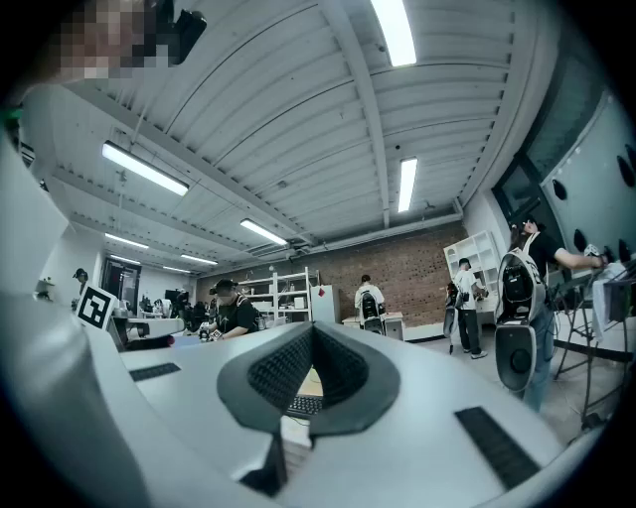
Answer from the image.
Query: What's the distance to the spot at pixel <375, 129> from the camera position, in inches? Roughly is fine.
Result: 48
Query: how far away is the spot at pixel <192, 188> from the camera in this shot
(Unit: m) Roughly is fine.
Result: 1.90
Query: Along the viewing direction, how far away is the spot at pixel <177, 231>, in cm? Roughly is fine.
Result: 305
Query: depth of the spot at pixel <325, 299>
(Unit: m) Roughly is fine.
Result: 3.26
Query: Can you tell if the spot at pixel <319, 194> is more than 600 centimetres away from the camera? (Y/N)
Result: N
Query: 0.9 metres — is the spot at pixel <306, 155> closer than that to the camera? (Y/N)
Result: N
